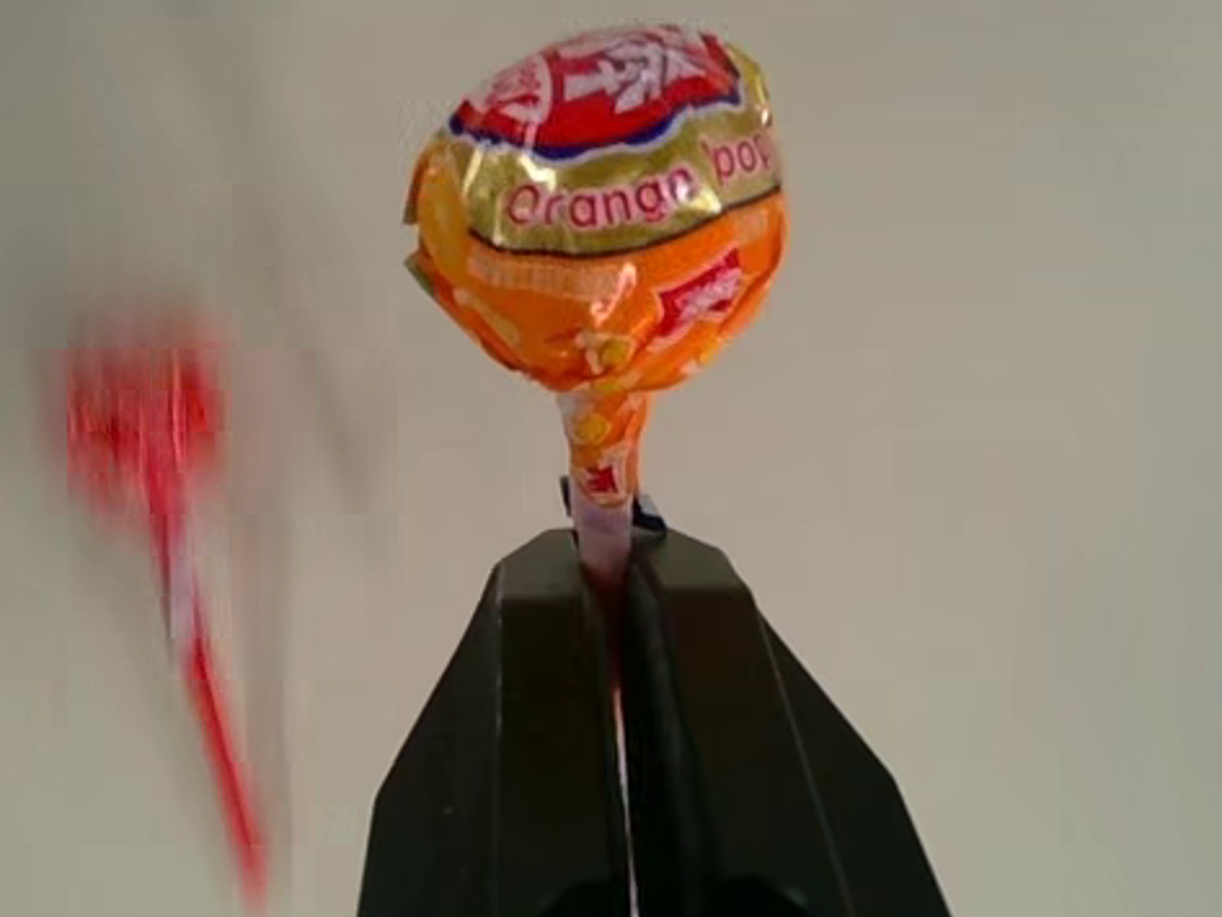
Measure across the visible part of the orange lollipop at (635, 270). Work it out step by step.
True size ≈ 3.0 cm
Opposite edges: (493, 358), (784, 180)
Size in the image = √((784 − 493)² + (358 − 180)²) = 341 px
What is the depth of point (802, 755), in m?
0.07
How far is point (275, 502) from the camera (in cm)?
18.1
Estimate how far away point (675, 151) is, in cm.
8.3
